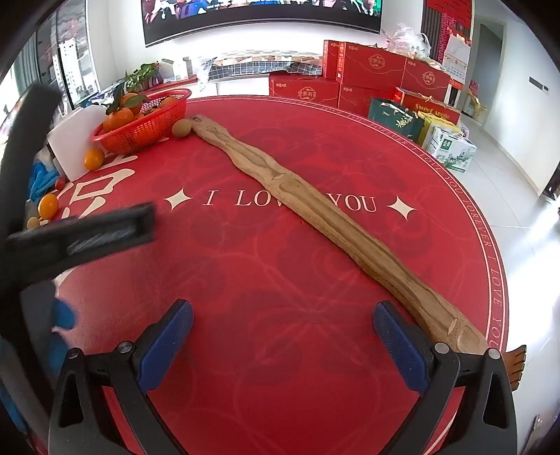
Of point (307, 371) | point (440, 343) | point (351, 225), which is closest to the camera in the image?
point (440, 343)

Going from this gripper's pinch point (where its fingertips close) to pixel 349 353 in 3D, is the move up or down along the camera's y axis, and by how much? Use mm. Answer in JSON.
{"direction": "down", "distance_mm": 22}

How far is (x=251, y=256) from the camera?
5.16 inches

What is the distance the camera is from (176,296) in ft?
0.374

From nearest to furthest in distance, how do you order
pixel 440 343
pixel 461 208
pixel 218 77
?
pixel 440 343 < pixel 461 208 < pixel 218 77

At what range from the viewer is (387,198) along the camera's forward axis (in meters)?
0.164

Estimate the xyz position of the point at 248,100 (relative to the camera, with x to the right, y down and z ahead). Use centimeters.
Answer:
(-5.9, -24.3, 32.0)

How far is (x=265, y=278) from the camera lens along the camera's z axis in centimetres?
12.2

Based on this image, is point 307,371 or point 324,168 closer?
point 307,371

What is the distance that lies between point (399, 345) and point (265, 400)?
6.6 cm

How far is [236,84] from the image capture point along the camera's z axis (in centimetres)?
116.6

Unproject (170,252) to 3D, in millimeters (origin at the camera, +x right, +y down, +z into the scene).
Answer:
(-76, 9, 133)

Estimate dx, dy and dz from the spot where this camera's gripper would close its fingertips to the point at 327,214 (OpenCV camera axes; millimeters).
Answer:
(29, -53, 12)

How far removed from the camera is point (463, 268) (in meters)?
0.122

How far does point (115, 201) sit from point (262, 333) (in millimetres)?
192

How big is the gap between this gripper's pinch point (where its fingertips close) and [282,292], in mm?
15

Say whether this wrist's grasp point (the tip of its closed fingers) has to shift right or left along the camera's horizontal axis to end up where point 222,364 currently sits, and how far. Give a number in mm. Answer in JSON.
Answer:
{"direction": "left", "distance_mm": 31}

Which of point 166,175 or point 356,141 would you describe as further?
point 356,141

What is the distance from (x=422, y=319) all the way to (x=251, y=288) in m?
0.099

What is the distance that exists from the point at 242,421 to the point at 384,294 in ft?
0.342

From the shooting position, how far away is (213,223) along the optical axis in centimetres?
14.7

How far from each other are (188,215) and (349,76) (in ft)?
4.166

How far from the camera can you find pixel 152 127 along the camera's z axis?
0.204 m

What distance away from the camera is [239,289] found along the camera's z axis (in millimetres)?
118

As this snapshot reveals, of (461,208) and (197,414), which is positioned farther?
(461,208)

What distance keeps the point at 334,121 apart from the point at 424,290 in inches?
9.74

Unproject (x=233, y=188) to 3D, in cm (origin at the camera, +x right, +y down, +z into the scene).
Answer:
(-4.0, -4.2, 17.0)
